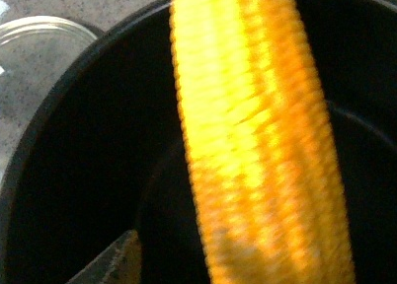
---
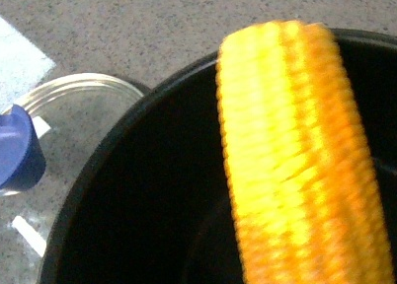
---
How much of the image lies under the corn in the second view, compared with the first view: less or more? Less
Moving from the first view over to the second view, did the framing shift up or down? Up
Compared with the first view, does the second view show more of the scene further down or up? Up
